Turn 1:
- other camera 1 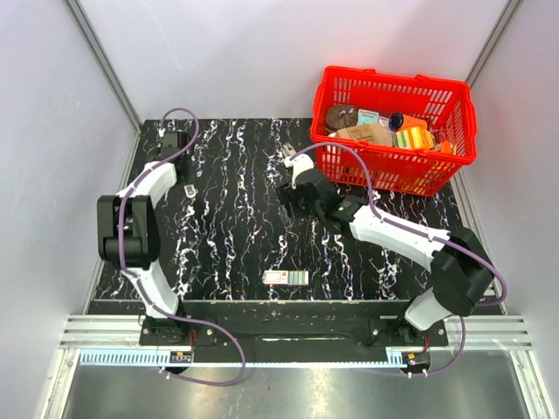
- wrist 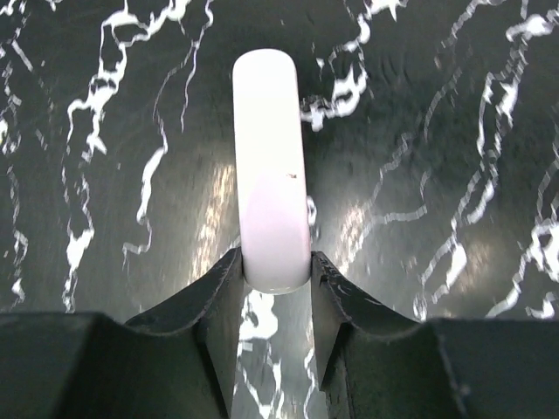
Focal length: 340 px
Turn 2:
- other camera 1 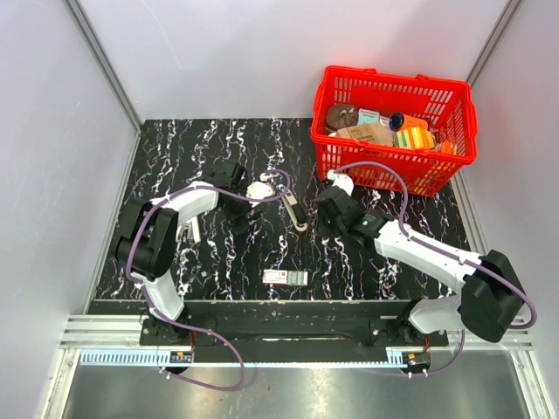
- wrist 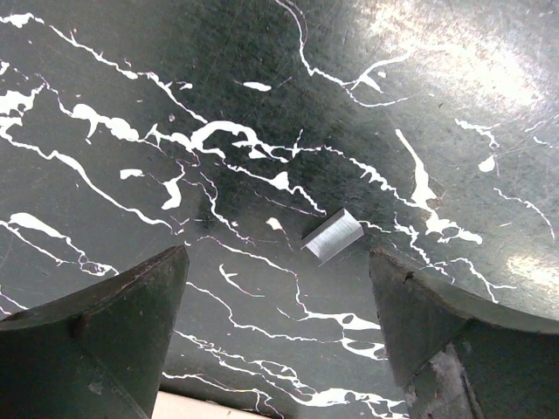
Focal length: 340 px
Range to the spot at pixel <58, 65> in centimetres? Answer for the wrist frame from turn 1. about 19.6 cm
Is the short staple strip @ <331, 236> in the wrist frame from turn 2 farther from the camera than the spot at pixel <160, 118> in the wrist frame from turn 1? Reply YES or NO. NO
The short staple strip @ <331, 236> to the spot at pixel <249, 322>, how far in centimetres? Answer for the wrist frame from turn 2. about 6.9 cm
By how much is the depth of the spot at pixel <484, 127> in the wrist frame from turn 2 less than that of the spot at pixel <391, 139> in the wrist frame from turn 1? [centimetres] 7.1 cm
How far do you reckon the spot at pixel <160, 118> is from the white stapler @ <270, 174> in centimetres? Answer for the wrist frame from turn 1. about 10.2 cm
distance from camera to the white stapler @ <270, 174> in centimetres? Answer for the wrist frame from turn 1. about 13.6 cm
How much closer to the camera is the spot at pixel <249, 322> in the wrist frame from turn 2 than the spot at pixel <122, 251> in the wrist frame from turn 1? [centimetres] 3.5 cm
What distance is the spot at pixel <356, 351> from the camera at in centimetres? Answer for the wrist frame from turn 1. about 6.4 cm
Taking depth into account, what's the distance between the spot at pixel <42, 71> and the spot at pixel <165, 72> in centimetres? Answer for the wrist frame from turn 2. about 5.1 cm
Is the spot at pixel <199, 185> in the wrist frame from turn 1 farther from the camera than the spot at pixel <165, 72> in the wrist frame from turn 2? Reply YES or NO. YES
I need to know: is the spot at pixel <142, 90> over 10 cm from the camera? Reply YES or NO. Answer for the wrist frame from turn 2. YES
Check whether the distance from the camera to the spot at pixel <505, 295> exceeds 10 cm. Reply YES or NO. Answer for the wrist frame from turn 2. YES
